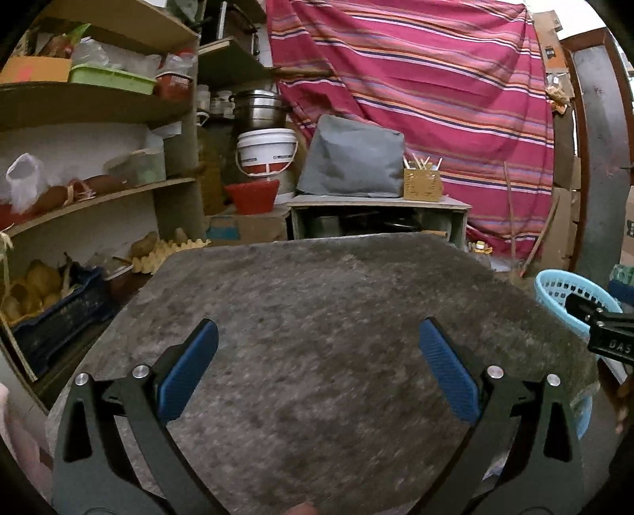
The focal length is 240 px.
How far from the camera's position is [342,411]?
18.5 cm

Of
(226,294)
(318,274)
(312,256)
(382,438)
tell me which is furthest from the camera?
(312,256)

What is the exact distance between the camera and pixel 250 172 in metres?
1.117

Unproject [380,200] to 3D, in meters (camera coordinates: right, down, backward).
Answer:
(0.250, -0.207, -0.937)

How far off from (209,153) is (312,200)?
53.1 cm

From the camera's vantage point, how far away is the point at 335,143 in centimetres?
98.4

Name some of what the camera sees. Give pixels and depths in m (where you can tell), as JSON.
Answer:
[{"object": "basket", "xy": [559, 292]}, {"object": "grey felt-covered table", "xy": [317, 317], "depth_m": 0.334}, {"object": "striped red cloth", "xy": [416, 99], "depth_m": 1.079}, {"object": "low cabinet", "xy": [376, 213], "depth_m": 1.101}]

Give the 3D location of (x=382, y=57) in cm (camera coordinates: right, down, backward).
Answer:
(35.8, -107.6, -99.3)

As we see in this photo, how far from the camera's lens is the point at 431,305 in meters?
0.334

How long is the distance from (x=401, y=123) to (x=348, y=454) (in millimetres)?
1379

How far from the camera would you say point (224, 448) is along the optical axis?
0.477 feet

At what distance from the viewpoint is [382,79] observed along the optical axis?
1057 mm

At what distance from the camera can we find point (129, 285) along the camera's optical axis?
568 mm

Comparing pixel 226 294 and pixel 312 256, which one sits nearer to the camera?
pixel 226 294

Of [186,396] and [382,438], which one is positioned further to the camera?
[382,438]

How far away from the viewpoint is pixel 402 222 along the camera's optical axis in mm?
1008

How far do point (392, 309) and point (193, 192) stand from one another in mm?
859

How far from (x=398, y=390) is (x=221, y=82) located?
155.7cm
